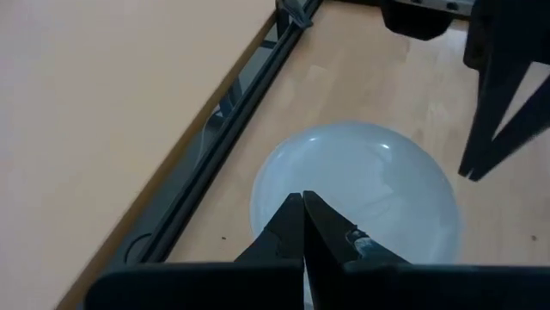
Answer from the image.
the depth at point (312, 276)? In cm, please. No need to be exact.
8 cm
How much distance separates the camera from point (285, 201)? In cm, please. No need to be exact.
9 cm
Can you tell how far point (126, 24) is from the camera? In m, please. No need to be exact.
0.54 m
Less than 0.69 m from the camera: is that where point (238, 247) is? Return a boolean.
True
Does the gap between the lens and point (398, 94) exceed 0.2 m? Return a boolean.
True
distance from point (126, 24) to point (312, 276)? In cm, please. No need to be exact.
63 cm
